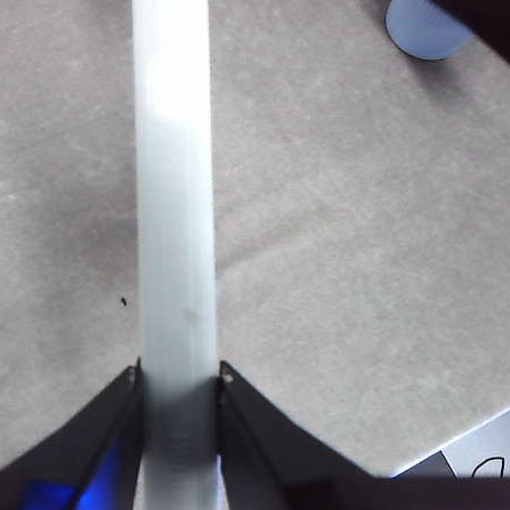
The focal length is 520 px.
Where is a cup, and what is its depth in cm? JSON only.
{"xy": [427, 27], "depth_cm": 34.1}
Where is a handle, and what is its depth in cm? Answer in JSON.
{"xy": [173, 228], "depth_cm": 11.5}
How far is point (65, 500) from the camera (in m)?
0.071
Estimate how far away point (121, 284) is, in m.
0.312
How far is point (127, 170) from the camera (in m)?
0.333
